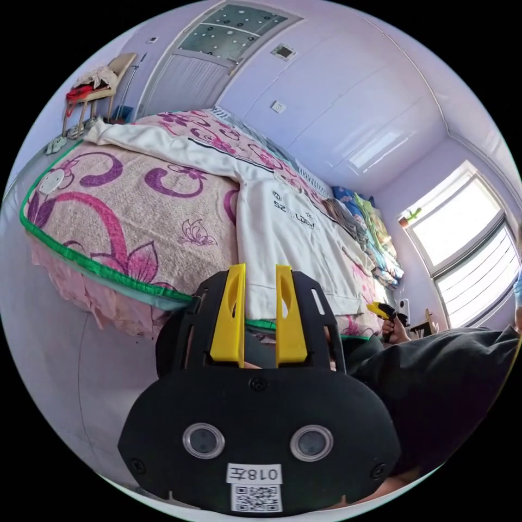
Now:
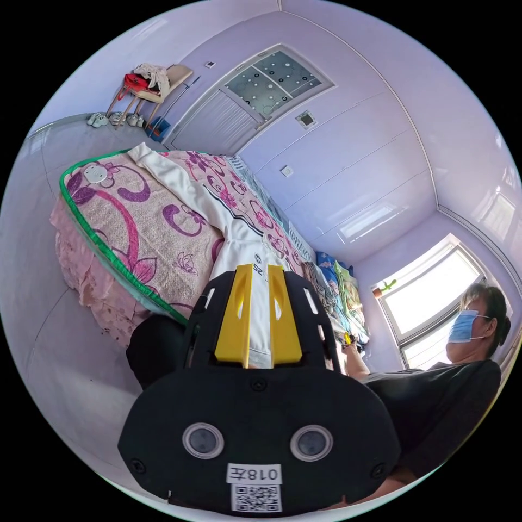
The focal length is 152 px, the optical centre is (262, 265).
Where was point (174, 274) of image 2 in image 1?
[185, 253]
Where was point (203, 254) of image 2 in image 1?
[215, 214]
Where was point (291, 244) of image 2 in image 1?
[306, 183]
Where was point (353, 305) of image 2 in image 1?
[384, 238]
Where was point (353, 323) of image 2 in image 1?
[387, 258]
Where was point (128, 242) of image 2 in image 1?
[108, 237]
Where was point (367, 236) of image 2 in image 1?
[382, 162]
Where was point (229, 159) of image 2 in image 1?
[210, 110]
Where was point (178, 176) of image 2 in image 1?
[154, 136]
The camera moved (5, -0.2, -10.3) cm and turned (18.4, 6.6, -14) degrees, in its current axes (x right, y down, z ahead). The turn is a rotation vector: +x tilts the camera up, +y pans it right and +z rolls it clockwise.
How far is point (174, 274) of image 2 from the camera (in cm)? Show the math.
Same point in image 1: (185, 253)
Lens distortion: too large to triangulate
Depth by eye ≈ 30.4 cm
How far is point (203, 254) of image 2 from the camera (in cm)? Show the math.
Same point in image 1: (215, 214)
Lens distortion: small
With the camera's turn undone = (215, 214) rotated by (-18.4, -6.6, 14) degrees = (207, 252)
Shift in x = 207 − 203 = 4 px, too small to triangulate
Depth by eye ≈ 40.0 cm
